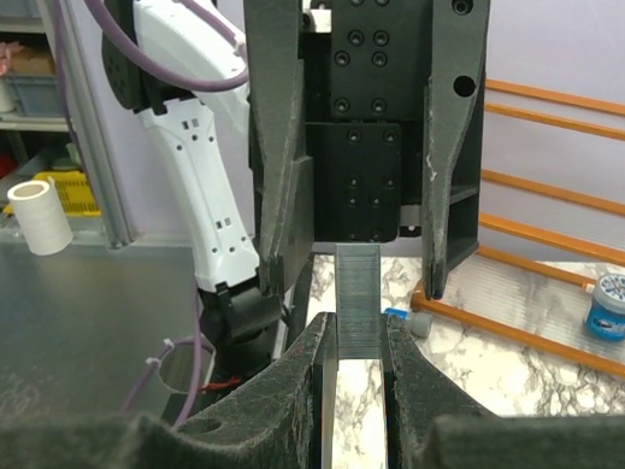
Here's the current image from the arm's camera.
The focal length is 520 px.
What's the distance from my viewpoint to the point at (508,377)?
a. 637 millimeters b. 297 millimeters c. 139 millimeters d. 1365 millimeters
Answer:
a
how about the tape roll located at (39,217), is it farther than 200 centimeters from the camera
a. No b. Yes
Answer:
a
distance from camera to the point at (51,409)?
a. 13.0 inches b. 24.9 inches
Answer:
b
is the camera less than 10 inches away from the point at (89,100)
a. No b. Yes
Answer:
a
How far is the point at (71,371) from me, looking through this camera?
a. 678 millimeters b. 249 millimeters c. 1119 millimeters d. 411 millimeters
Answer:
a
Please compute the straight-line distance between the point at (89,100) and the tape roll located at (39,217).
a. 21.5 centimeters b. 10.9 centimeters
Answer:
a
